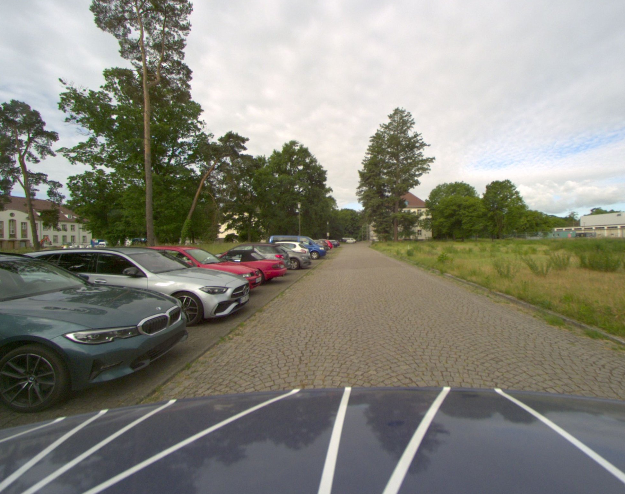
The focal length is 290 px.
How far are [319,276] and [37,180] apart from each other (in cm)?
5459

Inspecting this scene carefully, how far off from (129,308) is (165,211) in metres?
46.7

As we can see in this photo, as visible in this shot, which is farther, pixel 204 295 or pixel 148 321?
pixel 204 295

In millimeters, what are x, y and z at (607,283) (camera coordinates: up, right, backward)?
(-1087, 8741, -7583)

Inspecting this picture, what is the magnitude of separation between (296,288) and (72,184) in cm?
7461

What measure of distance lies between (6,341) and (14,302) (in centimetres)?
213

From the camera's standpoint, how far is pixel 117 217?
68118 mm

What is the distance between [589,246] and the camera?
18.8 meters

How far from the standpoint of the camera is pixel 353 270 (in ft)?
47.9

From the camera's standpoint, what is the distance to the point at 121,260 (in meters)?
6.30

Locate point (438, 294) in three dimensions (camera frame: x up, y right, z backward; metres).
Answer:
(-1.34, 3.62, -7.90)

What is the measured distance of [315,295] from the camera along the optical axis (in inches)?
352

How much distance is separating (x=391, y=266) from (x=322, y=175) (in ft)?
199

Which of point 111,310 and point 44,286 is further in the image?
point 44,286

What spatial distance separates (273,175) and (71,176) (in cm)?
3998

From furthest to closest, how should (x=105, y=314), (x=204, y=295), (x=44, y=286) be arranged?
(x=204, y=295), (x=44, y=286), (x=105, y=314)

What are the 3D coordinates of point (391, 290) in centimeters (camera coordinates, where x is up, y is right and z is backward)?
(-131, 248, -870)

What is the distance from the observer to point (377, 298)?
24.9ft

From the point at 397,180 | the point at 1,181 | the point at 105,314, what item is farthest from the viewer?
the point at 397,180

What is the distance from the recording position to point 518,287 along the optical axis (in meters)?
7.55

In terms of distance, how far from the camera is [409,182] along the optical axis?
191 ft

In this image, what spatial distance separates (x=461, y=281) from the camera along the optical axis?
1001 centimetres

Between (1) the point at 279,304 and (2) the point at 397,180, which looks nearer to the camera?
(1) the point at 279,304
